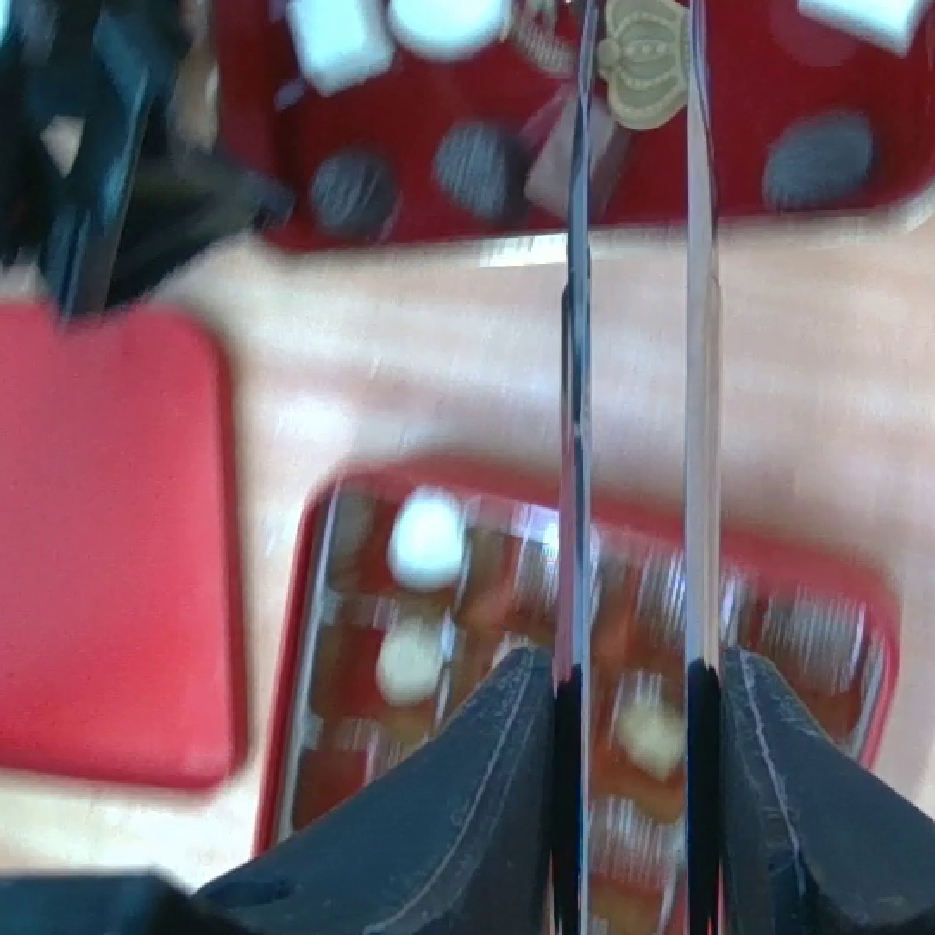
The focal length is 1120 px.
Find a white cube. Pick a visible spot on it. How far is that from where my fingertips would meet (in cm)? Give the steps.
Where the fingertips would meet: pixel (626, 673), depth ~ 14.9 cm
White cube: pixel (335, 7), depth ~ 35.6 cm
Ahead = object depth - fingertip depth = 35.6 - 14.9 = 20.7 cm
Right of the fingertips ~ -9.4 cm
Down from the fingertips ~ -19.0 cm
Distance = sqrt(ahead**2 + right**2 + down**2) = sqrt(20.7**2 + (-9.4)**2 + (-19.0)**2) = 29.6 cm
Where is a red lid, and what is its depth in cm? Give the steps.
Location: (19, 442)
Edges: (16, 303), (37, 770)
Span in the image = sqrt((37 - 16)**2 + (770 - 303)**2) = 467 px
Real span ~ 18.7 cm
Depth = focal length * real span / span in the image = 1120 * 18.7 / 467 = 44.8 cm
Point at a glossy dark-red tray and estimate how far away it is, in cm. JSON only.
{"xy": [794, 71], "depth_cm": 33.8}
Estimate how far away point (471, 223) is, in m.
0.369
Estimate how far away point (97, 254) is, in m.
0.296
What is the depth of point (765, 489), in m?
0.363
